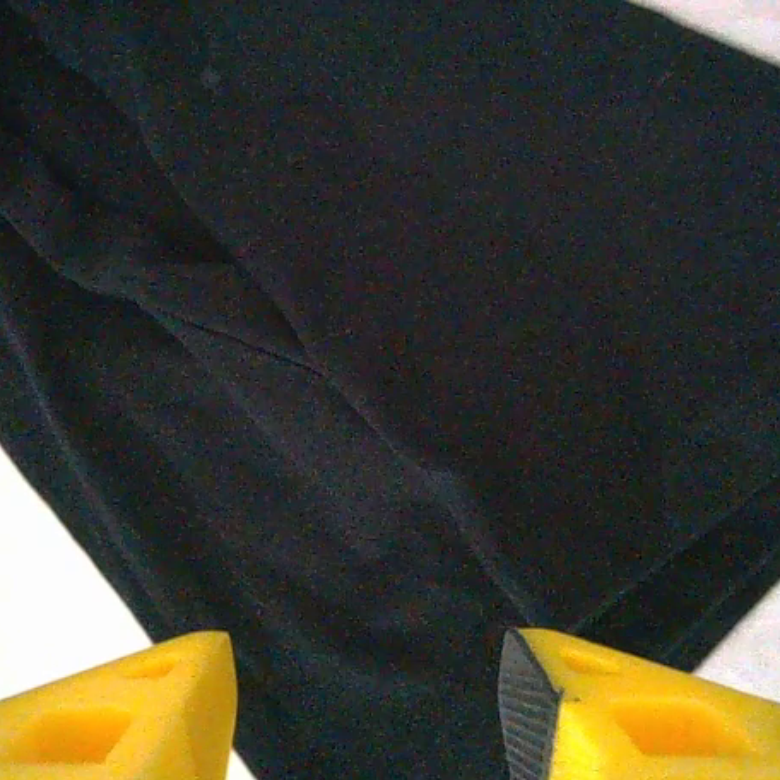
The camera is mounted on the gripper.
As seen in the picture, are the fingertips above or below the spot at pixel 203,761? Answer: above
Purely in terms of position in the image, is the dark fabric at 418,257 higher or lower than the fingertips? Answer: higher
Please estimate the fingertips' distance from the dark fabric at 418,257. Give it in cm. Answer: 13.1
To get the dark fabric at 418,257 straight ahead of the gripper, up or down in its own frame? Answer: up
